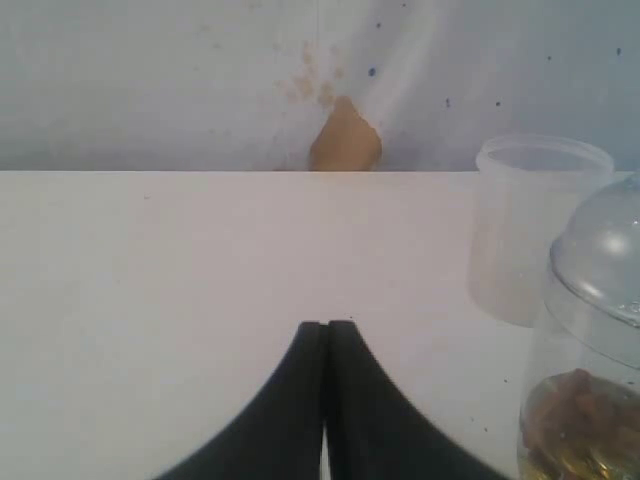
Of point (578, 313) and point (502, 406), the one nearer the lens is point (578, 313).
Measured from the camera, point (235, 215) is 23.4 in away.
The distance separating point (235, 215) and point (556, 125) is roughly 19.6 in.
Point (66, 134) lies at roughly 28.6 in from the camera.
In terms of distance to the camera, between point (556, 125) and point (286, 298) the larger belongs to point (556, 125).
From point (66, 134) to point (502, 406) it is 26.6 in.
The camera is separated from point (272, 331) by 16.1 in.
